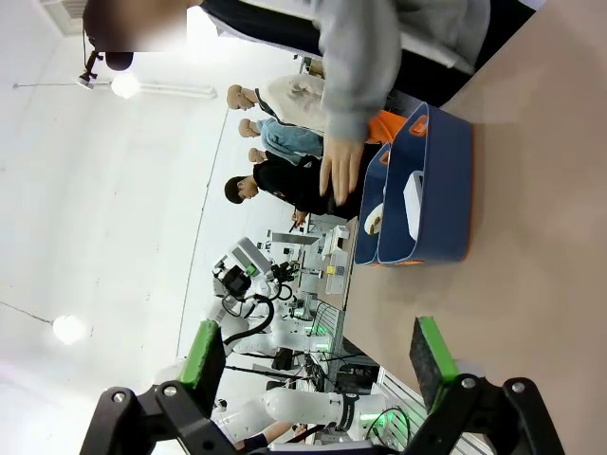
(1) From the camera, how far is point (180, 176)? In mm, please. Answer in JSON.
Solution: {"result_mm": 4778}
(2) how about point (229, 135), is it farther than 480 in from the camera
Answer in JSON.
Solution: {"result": false}
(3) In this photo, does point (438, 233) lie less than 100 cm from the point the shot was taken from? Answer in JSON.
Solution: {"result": true}
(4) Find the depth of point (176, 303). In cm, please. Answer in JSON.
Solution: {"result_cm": 469.4}
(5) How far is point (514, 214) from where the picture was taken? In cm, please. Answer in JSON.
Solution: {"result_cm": 40.5}
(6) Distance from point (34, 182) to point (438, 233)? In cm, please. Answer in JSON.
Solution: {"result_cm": 512.8}
